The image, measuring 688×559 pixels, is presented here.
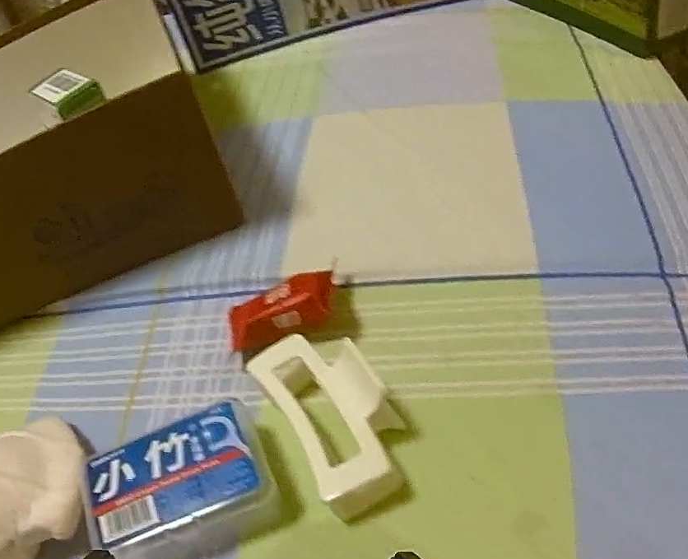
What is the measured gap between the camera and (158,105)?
12.41 inches

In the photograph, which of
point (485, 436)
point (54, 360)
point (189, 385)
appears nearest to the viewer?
point (485, 436)

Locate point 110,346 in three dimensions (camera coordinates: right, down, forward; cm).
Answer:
(-13.9, 3.7, 34.9)

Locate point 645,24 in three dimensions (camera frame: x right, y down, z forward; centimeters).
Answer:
(25.6, -22.6, 44.5)

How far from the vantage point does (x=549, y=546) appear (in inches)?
9.08

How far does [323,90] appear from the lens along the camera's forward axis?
1.613ft

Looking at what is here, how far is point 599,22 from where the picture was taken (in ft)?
1.594

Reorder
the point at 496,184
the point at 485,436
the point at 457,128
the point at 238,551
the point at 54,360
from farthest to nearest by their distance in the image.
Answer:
the point at 457,128
the point at 496,184
the point at 54,360
the point at 485,436
the point at 238,551

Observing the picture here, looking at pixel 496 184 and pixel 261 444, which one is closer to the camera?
pixel 261 444

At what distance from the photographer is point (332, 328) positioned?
329mm

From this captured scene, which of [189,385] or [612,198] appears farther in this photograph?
[612,198]

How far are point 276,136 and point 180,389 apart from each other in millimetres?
222

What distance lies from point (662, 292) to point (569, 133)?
147 mm

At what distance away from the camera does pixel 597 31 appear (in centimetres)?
49.5

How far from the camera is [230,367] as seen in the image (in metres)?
0.323

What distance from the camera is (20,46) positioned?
0.468m

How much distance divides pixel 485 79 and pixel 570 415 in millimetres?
297

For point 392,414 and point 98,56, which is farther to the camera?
point 98,56

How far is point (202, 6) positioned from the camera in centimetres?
50.4

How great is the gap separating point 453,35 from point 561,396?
0.370 m

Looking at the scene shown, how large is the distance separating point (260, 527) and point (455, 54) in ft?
1.358

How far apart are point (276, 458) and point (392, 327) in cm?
9.3

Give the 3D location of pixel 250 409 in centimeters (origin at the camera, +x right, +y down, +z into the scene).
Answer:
(-4.7, 6.5, 30.2)
